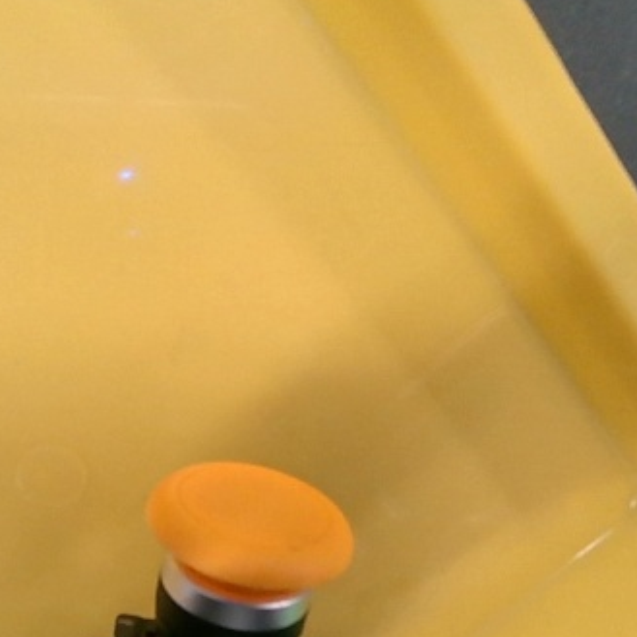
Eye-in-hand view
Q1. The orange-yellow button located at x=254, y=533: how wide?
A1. My estimate is 39 millimeters.

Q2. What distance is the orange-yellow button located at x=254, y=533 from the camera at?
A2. Somewhere near 136 millimeters.

